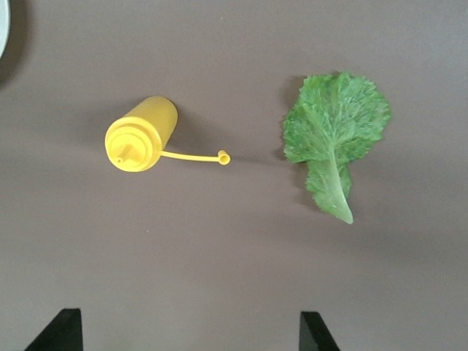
If a text caption were centered exactly between the leaf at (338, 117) and the yellow squeeze bottle at (137, 137), on which side of the caption would the leaf be: left or right?
Right
After a vertical cut through the gripper's center, which piece, left or right, should I keep to hold on to the leaf?
Right
